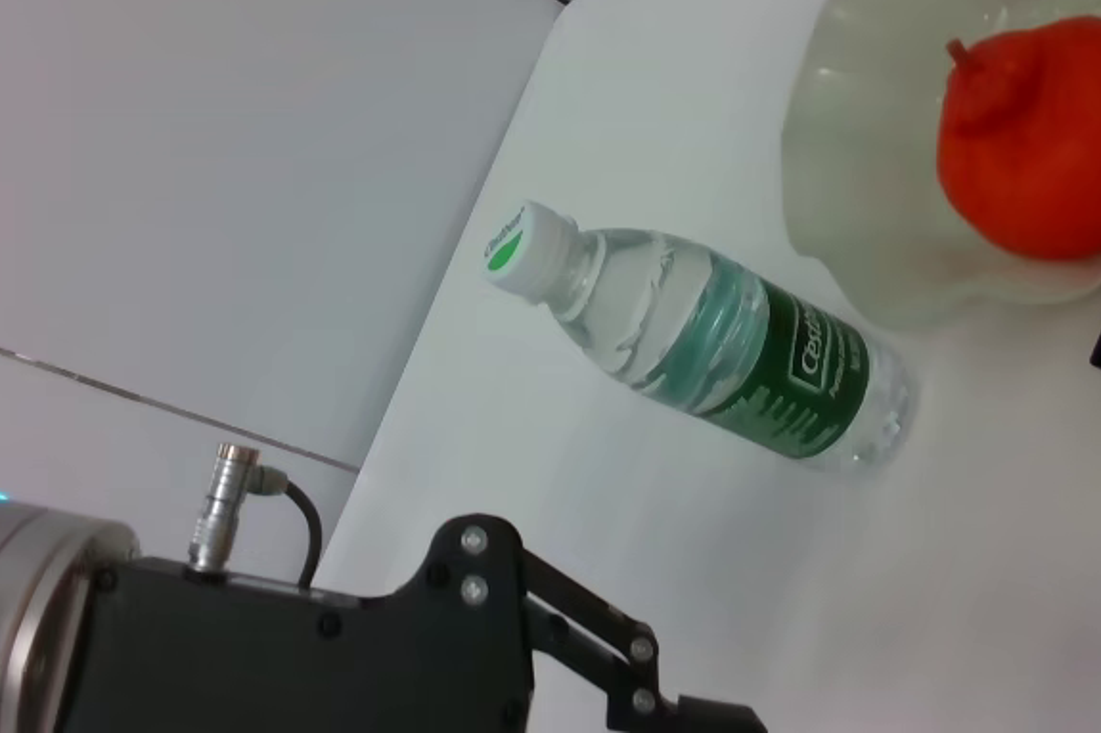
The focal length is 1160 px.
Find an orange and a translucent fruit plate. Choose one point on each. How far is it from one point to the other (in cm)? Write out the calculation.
Orange: at (1042, 144), depth ≈ 38.8 cm
Translucent fruit plate: at (864, 180), depth ≈ 47.9 cm
Offset in the image plane ≈ 3.4 cm
Depth offset = 47.9 - 38.8 = 9.1 cm
Distance = √(offset in the image plane² + depth offset²) = √(3.4² + 9.1²) = 9.7 cm
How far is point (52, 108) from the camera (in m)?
0.761
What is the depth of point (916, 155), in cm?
48.4
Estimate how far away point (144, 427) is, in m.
0.818
